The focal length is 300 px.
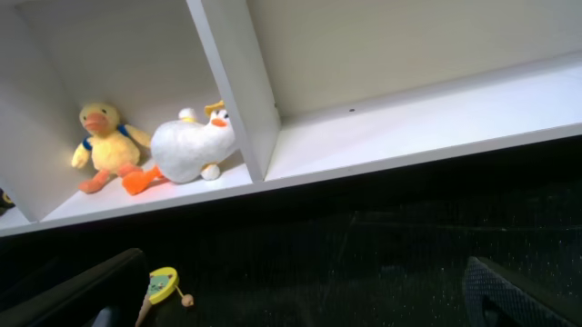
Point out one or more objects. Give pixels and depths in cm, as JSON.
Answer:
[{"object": "plush duck", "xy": [105, 145], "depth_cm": 43.1}]

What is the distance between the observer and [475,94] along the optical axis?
0.39 m

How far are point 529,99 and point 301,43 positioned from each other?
297 millimetres

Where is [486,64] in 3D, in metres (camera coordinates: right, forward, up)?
(0.297, 0.446, 0.155)

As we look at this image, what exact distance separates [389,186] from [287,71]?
23.3 cm

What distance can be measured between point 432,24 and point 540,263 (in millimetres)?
336

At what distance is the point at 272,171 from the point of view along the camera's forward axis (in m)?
0.34

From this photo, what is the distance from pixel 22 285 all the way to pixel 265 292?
1.255 feet

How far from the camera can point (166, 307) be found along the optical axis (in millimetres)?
318

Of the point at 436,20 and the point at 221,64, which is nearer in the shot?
the point at 221,64

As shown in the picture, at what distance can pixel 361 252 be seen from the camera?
0.32 metres

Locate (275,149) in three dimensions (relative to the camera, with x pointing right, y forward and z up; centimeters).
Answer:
(-1.8, 39.1, 2.2)

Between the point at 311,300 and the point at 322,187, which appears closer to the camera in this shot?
the point at 311,300

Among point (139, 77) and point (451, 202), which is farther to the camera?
point (139, 77)

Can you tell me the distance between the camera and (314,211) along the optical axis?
1.305 ft

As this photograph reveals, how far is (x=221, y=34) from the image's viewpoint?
0.928 ft

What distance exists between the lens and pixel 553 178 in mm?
336

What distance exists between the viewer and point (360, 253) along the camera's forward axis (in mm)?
314
